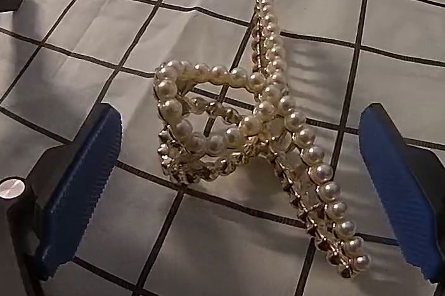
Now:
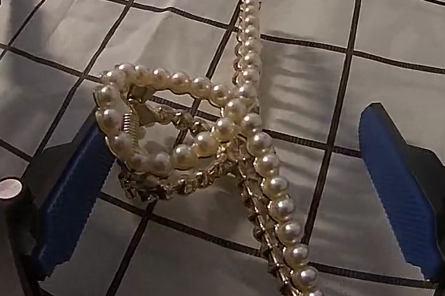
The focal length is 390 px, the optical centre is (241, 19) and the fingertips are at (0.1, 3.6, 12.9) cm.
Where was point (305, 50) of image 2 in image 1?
[315, 46]
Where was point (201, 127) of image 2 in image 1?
[232, 113]
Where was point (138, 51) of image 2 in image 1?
[169, 46]
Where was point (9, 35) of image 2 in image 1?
[43, 32]
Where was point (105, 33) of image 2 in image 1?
[137, 31]
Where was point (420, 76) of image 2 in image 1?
[419, 68]
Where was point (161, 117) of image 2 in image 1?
[196, 107]
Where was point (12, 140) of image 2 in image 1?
[53, 128]
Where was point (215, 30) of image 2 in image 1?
[238, 28]
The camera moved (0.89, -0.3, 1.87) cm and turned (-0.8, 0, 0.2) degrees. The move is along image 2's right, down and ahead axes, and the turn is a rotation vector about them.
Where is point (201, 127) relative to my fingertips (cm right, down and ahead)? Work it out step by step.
In image 1: (232, 113)
Lens distortion: small
Without the rotation = (232, 113) rotated by (0.8, 0, -0.2) degrees = (232, 107)
Disparity in x = 232 − 201 = 31 px
Pixels from centre = 232 − 241 = -9 px
Depth = (focal length × move right − pixels from centre × move ahead) ÷ disparity = (390 × 0.89 − (-9) × 1.87) ÷ 31 = (347.1 − (-16.83)) ÷ 31 = 363.93 ÷ 31 = 11.7 cm
Right of the camera = (x − centre x) × depth ÷ focal length = (201 − 241) × 11.7 ÷ 390 = -1.2 cm
Down from the camera = (y − centre y) × depth ÷ focal length = (127 − 19) × 11.7 ÷ 390 = 3.2 cm
Offset = (right, down, depth) − fingertips = (-1.2, 3.2, 11.7) − (0.1, 3.6, 12.9) = (-1.3, -0.4, -1.2) cm
Between the fingers? yes
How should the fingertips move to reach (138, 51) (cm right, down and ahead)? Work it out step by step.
In image 1: (169, 46)
Lens distortion: small
Without the rotation = (169, 46) rotated by (0.8, 0, -0.2) degrees = (169, 41)
Disparity in x = 169 − 138 = 31 px
Pixels from centre = 169 − 241 = -72 px
Depth = (focal length × move right − pixels from centre × move ahead) ÷ disparity = (390 × 0.89 − (-72) × 1.87) ÷ 31 = (347.1 − (-134.64)) ÷ 31 = 481.74 ÷ 31 = 15.5 cm
Right of the camera = (x − centre x) × depth ÷ focal length = (138 − 241) × 15.5 ÷ 390 = -4.1 cm
Down from the camera = (y − centre y) × depth ÷ focal length = (51 − 19) × 15.5 ÷ 390 = 1.3 cm
Offset = (right, down, depth) − fingertips = (-4.1, 1.3, 15.5) − (0.1, 3.6, 12.9) = (-4.2, -2.3, 2.6) cm
Between the fingers? no
